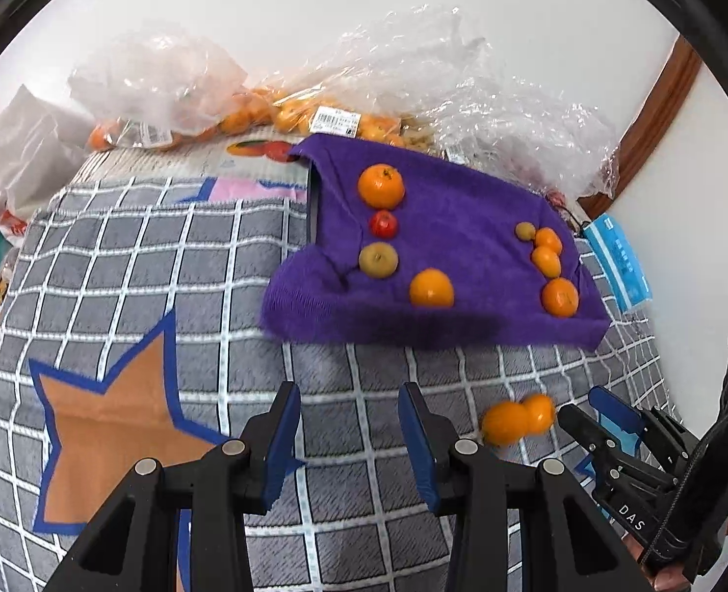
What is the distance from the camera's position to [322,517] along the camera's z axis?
5.05 inches

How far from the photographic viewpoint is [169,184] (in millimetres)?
228

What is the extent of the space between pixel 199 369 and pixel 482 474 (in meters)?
0.156

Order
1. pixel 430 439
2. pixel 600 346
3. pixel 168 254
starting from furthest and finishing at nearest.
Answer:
pixel 600 346
pixel 168 254
pixel 430 439

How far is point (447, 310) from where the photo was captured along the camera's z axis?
0.191 meters

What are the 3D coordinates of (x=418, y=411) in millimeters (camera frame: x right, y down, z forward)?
(18, 38, 94)

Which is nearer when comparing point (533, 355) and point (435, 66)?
point (533, 355)

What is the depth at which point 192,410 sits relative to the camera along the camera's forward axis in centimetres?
14.0

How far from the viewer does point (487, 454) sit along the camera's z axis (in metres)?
0.071

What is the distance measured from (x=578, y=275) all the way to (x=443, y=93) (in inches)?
11.14

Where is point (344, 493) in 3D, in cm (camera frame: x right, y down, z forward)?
(-1.0, 10.8, 14.0)

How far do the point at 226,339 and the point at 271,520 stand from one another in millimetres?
109

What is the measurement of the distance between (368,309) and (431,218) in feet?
0.535

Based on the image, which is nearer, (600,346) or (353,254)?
(353,254)

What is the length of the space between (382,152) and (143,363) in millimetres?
288

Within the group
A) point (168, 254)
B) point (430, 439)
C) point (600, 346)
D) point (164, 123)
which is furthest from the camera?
point (600, 346)

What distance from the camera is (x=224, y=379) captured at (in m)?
0.155

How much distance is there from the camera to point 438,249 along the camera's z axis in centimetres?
26.9

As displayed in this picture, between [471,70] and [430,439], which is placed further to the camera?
[471,70]

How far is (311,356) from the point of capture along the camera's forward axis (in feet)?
0.603

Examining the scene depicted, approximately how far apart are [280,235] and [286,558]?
218mm

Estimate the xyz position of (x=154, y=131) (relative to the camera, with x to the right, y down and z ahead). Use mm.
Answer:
(-205, -170, 215)

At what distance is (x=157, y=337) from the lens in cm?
15.7
